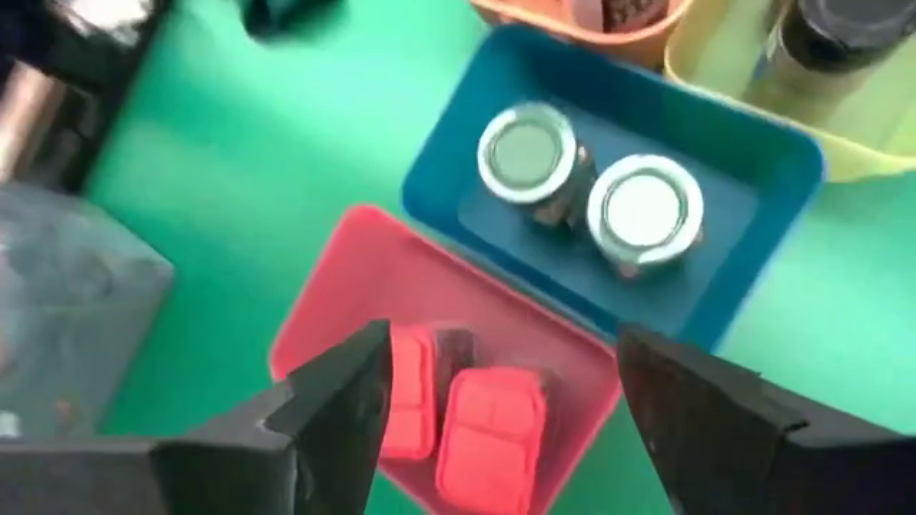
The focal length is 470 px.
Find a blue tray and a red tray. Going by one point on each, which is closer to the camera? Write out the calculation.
Blue tray: pixel (752, 159), depth ≈ 25.7 cm
Red tray: pixel (387, 276), depth ≈ 33.8 cm
Depths: 25.7 < 33.8
Answer: blue tray
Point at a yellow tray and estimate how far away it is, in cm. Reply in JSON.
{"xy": [697, 49], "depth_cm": 27.4}
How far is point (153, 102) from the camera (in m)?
0.45
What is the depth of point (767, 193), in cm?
26.0
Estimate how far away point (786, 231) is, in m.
0.21
